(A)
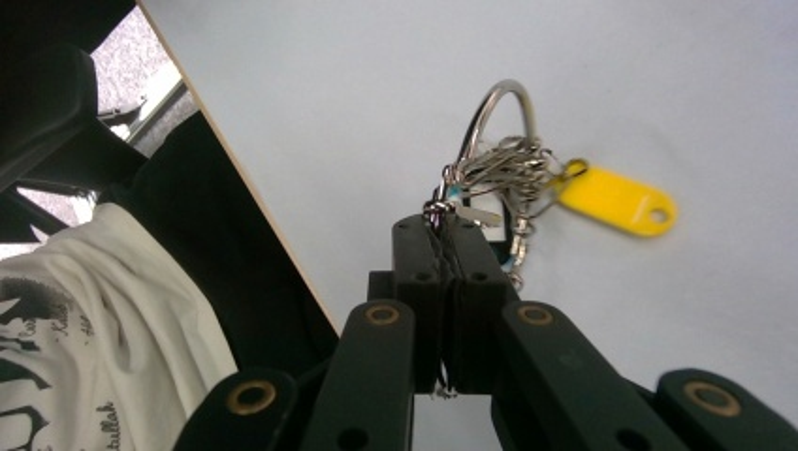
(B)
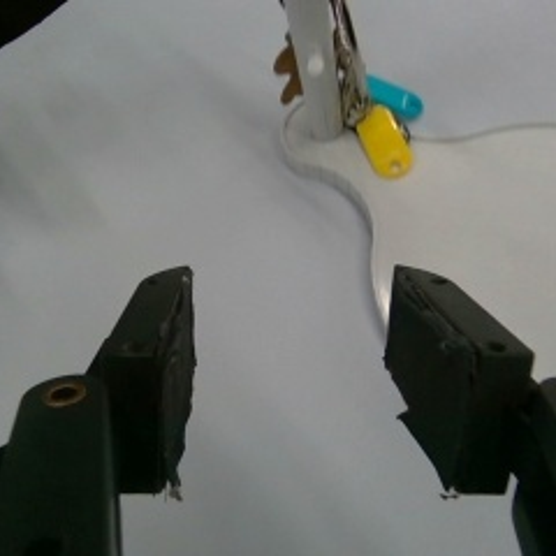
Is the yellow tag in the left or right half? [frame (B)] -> right
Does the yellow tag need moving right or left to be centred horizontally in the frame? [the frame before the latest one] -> left
